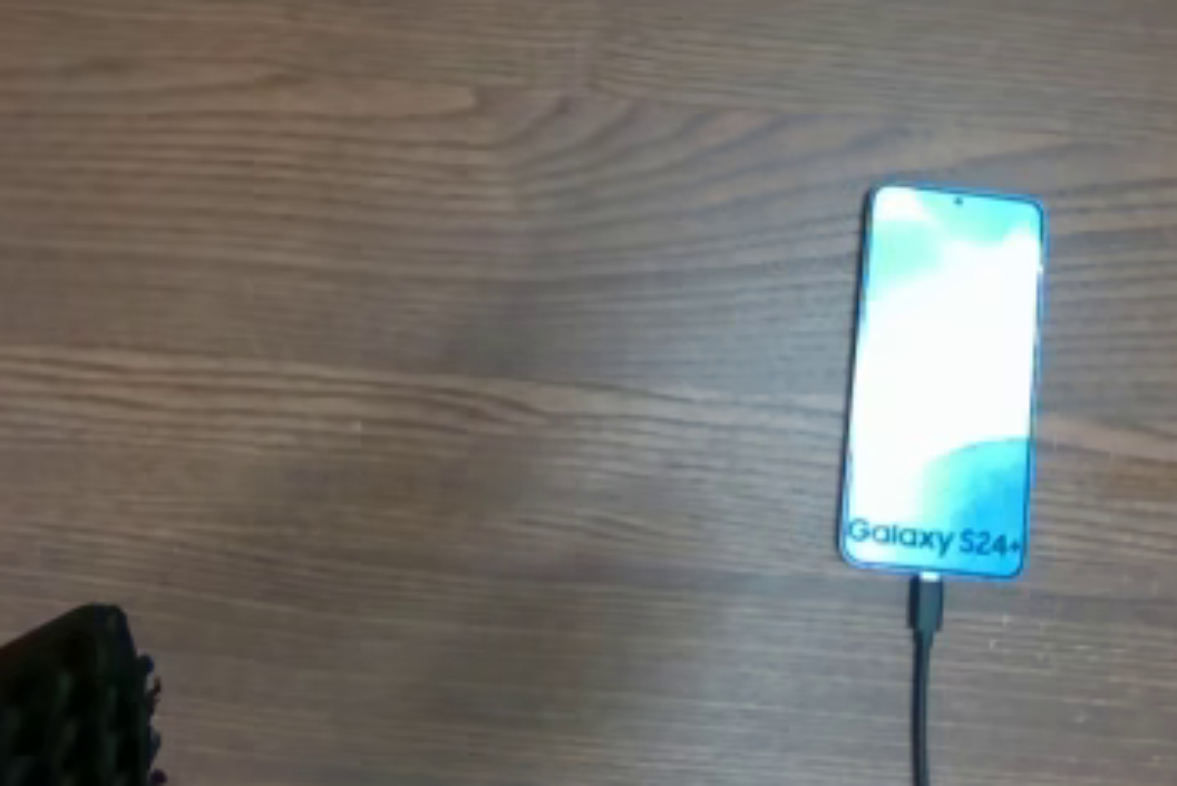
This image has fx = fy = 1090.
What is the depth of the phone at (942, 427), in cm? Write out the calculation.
Actual size ≈ 15.5 cm
Edge pixels: (931, 569), (961, 192)
Size in the image = sqrt((961 - 931)^2 + (569 - 192)^2) = 378 px
Depth = focal length * actual size / size in the image = 1090 * 15.5 / 378 = 44.7 cm
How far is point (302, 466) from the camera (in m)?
0.43
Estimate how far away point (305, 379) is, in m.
0.44
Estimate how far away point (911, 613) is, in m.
0.44
